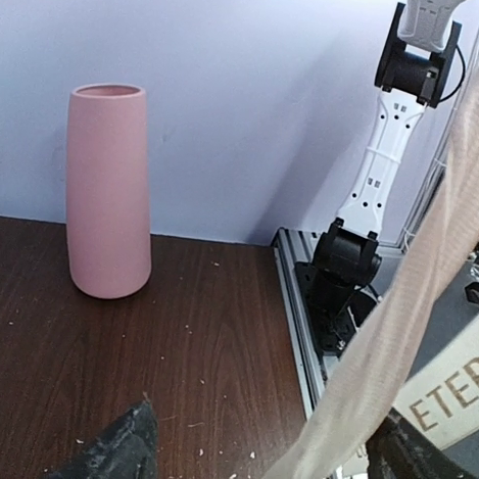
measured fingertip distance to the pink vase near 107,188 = 33.6 centimeters.
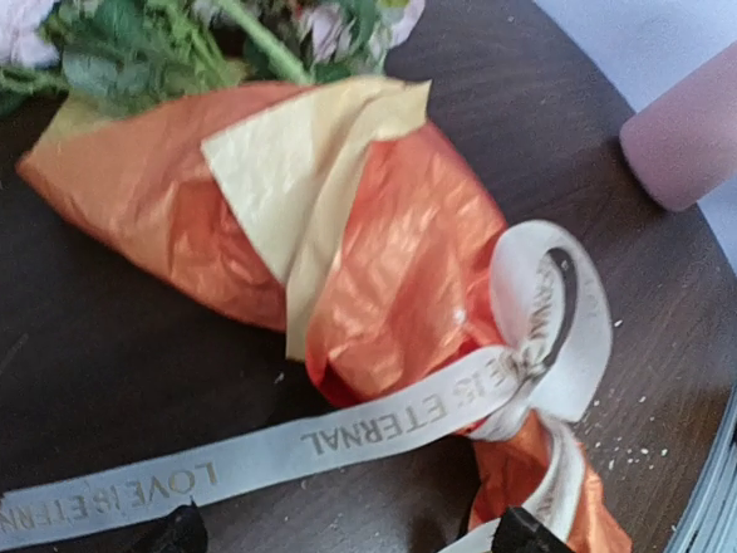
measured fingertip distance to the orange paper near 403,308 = 8.4 centimeters.
